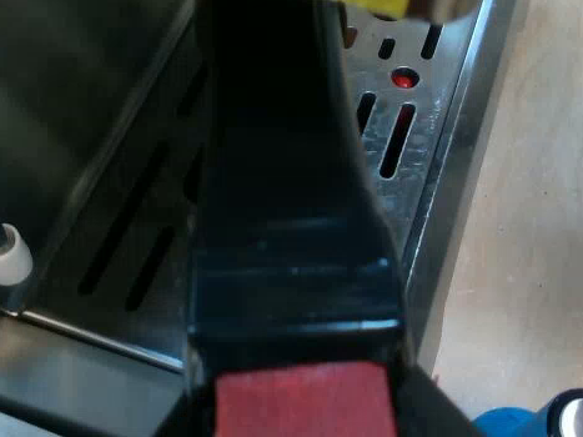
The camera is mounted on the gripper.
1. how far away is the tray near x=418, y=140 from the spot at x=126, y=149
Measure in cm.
I get 10.7 cm.
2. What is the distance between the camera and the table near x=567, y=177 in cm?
34.6 cm or so.
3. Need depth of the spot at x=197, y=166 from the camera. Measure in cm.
Depth: 27.5 cm.
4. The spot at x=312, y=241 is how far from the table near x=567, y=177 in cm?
My estimate is 28.4 cm.
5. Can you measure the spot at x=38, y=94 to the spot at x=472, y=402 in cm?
The distance is about 18.7 cm.
